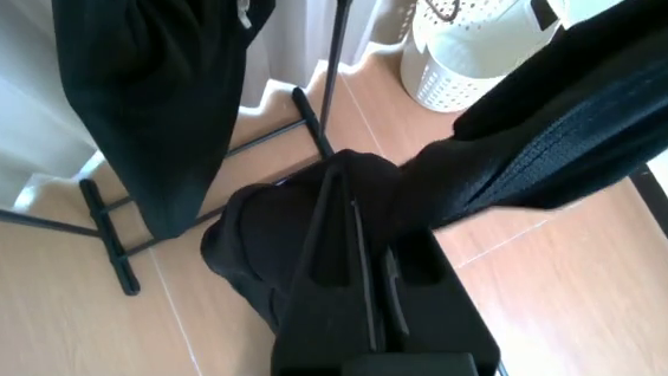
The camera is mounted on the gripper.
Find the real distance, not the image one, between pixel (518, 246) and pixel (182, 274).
113 cm
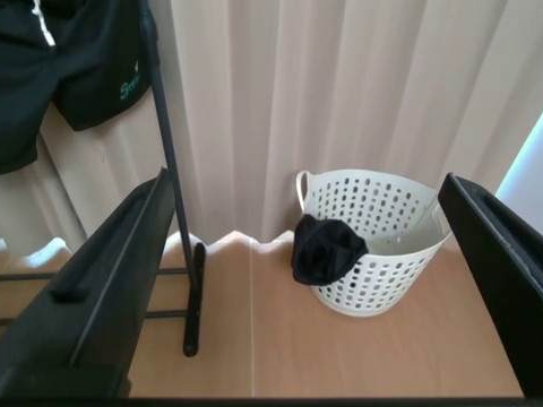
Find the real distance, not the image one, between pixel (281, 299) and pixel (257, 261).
17 cm
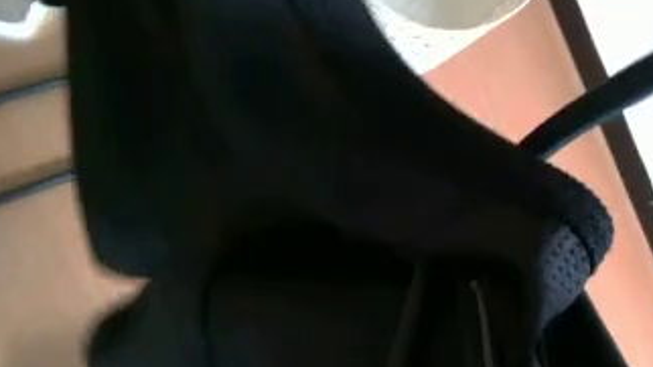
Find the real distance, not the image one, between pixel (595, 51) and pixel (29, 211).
129 cm
